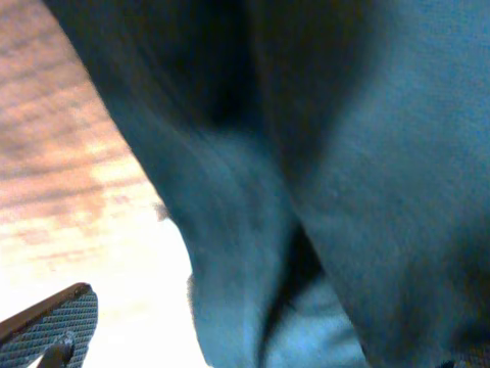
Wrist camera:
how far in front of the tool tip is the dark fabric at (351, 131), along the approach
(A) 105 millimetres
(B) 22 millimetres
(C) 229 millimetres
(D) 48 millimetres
B
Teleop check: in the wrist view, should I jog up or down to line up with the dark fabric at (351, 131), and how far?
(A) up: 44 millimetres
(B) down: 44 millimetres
A
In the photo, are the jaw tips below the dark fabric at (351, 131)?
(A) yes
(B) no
A
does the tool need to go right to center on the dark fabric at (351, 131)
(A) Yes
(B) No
A
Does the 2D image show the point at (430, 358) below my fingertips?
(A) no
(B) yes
B
